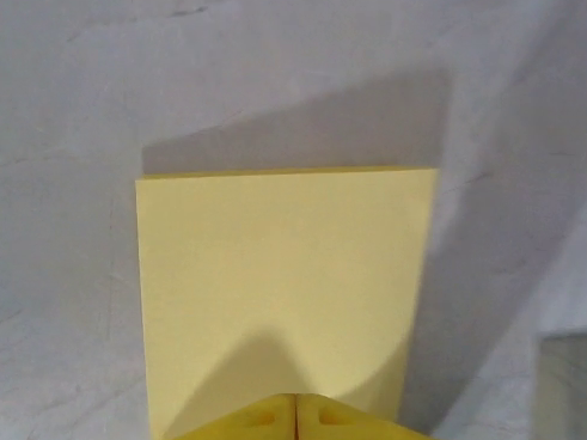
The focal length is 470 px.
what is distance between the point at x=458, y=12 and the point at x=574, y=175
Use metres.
0.11m
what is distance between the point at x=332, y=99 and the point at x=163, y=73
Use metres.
0.05m
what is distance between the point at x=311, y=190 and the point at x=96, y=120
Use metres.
0.06m
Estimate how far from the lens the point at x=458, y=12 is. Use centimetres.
15cm
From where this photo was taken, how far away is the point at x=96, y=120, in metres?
0.10m
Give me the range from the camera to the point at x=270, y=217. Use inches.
5in
